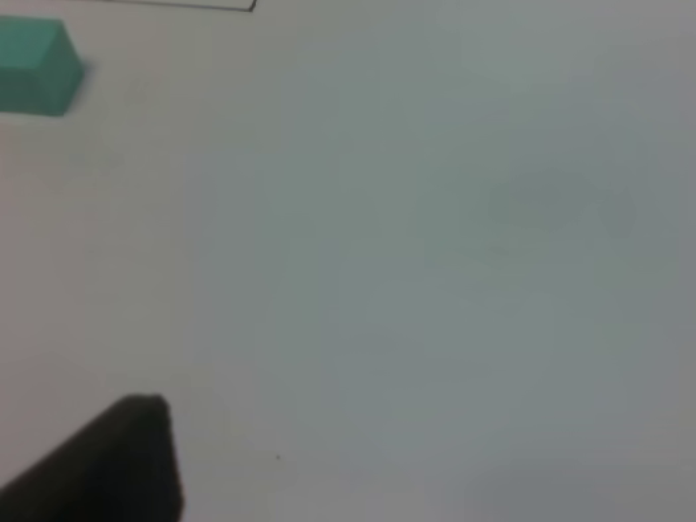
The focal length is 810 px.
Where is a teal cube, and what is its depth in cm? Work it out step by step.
Position in the image: (32, 64)
Edge pixels: (42, 19), (42, 114)
Size in pixels = 114 - 19 = 95 px
Physical size ≈ 5.5 cm
Distance = focal length × physical size / size in pixels = 810 × 5.5 / 95 = 46.9 cm
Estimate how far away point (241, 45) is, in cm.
51.6
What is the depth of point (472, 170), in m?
0.46
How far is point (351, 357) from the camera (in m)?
0.38
